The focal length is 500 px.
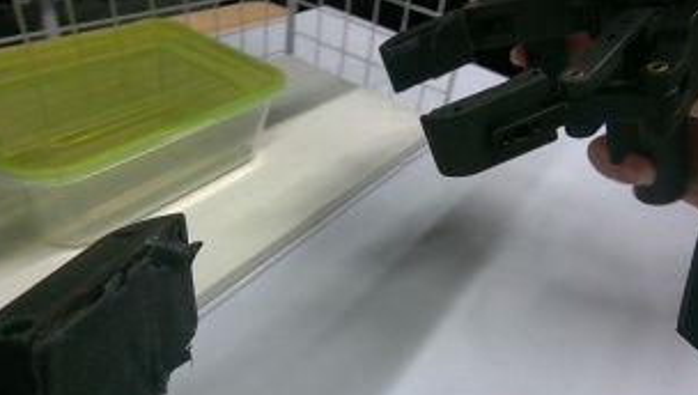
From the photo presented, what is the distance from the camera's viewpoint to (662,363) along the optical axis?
0.235 m

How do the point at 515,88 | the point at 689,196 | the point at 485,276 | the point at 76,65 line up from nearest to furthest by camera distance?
1. the point at 515,88
2. the point at 689,196
3. the point at 485,276
4. the point at 76,65

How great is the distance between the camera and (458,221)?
1.008 ft

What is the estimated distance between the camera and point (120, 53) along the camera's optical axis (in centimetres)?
31.2

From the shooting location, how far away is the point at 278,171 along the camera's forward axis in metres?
0.298

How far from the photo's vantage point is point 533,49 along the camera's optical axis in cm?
21.9

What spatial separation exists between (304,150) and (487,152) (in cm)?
18.1

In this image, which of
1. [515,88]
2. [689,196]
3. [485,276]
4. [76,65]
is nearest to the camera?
[515,88]

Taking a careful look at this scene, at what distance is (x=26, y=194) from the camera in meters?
0.203

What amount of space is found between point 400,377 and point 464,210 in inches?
5.44

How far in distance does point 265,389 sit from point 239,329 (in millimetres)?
32

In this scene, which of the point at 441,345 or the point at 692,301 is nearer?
the point at 692,301

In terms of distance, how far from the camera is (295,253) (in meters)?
0.266

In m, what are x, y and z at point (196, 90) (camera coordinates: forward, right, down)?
(0.305, -0.090, -0.063)

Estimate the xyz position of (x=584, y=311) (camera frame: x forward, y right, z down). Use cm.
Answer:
(25.8, 12.8, 6.2)

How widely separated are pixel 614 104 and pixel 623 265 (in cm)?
19.2

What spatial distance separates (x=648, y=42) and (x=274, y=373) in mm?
183

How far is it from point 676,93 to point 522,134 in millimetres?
43

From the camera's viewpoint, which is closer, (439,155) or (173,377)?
(439,155)

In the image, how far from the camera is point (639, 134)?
0.207m

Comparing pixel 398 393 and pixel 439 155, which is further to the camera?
pixel 398 393

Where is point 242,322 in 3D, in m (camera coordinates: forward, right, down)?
(0.225, -0.047, 0.056)

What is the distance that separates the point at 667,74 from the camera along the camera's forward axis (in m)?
0.129
